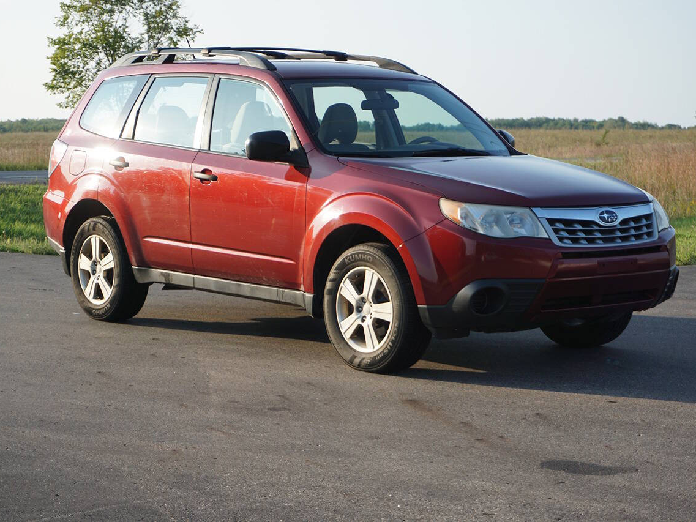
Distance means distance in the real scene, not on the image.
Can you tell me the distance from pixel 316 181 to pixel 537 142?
183ft

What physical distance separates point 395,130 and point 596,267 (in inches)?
78.7

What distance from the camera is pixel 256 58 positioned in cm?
724

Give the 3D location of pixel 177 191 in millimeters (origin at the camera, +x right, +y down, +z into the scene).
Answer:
(-1218, -493, 7267)

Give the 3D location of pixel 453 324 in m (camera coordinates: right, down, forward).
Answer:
(0.61, 0.37, 5.86)

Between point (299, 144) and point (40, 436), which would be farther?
point (299, 144)

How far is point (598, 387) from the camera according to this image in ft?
19.7

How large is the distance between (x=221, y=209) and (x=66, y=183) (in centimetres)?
200

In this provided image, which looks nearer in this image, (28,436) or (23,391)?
(28,436)

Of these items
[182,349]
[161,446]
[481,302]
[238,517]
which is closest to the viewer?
[238,517]

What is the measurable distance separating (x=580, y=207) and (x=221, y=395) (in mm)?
2348

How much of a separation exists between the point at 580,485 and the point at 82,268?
5.21 m

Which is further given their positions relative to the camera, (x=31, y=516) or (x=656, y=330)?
(x=656, y=330)

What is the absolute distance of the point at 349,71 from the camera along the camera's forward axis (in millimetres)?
7348

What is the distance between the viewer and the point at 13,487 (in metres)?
4.17

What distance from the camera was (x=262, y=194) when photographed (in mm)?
6708

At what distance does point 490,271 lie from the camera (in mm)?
5745

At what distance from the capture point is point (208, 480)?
13.9 ft

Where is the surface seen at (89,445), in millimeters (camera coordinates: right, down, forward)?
(-1211, 862, 4767)

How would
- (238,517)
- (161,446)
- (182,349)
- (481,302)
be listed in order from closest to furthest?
(238,517), (161,446), (481,302), (182,349)

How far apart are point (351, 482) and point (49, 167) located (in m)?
5.48

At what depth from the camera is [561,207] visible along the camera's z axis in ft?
19.3

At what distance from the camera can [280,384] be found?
6.06m
